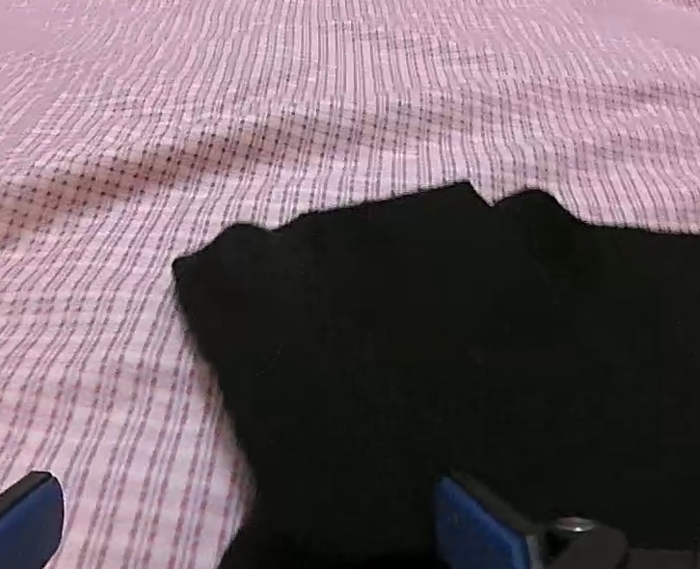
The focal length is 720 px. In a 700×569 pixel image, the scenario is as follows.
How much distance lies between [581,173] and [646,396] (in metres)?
0.173

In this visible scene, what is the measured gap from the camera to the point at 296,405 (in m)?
0.234

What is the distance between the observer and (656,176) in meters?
0.389

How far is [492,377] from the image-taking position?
0.251 metres

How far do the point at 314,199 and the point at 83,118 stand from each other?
17.2 centimetres

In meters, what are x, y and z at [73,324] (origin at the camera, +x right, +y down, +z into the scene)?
(-0.108, 0.015, 0.271)

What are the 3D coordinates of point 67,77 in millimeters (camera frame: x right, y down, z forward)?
(-197, -150, 473)

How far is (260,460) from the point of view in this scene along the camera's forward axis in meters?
0.213

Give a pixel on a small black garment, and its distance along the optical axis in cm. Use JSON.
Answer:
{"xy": [588, 368], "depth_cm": 25.6}

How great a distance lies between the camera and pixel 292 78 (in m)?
0.461

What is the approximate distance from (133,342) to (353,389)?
3.42 inches

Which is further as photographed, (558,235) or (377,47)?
(377,47)

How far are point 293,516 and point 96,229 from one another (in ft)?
0.628

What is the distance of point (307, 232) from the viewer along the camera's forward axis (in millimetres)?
312

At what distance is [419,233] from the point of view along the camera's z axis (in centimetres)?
31.7

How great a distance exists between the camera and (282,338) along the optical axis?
25.8 cm

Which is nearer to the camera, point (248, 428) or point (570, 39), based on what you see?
point (248, 428)

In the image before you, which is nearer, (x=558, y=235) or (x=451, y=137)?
(x=558, y=235)
